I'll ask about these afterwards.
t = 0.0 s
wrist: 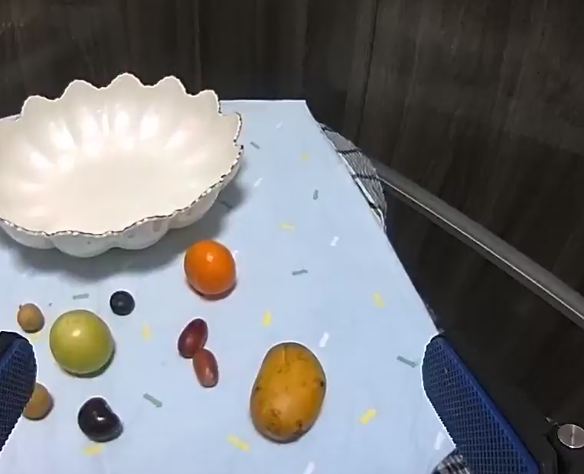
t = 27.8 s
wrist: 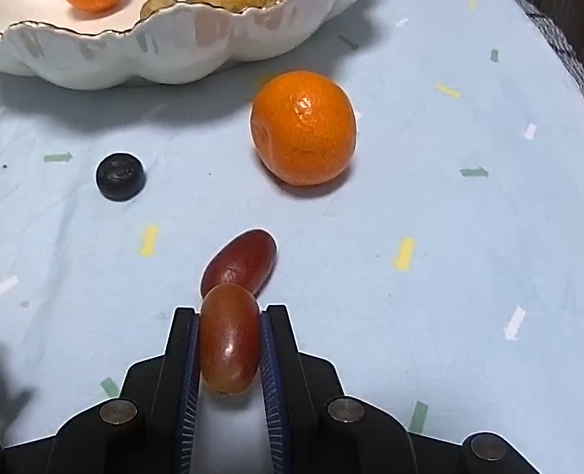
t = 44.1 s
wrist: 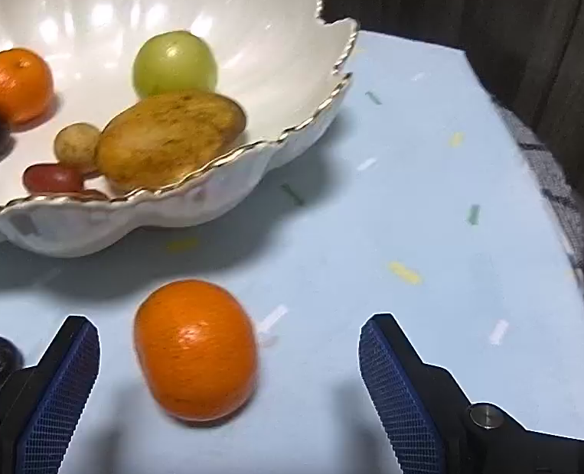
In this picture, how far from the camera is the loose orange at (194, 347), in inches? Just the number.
5
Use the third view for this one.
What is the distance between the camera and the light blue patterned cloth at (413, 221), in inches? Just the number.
9
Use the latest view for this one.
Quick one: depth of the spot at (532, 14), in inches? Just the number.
12
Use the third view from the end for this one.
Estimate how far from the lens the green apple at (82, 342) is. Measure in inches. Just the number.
12
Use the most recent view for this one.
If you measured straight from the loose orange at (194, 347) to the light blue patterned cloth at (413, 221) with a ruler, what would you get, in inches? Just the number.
5
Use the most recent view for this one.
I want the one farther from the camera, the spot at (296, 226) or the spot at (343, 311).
spot at (296, 226)
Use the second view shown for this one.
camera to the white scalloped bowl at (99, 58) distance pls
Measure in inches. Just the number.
7
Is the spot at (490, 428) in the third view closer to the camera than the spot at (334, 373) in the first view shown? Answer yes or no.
Yes.
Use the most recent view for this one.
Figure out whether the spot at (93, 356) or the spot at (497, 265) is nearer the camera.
spot at (93, 356)
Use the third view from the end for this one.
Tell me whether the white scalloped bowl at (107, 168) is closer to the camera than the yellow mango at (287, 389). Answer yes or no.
No.
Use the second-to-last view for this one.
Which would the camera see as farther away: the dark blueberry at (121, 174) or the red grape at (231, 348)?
dark blueberry
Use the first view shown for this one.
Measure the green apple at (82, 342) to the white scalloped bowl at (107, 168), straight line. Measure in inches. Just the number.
10
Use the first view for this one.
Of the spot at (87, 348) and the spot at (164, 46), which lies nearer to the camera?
spot at (87, 348)
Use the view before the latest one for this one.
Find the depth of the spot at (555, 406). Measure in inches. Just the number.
5
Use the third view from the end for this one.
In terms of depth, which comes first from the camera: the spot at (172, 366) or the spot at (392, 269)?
spot at (172, 366)
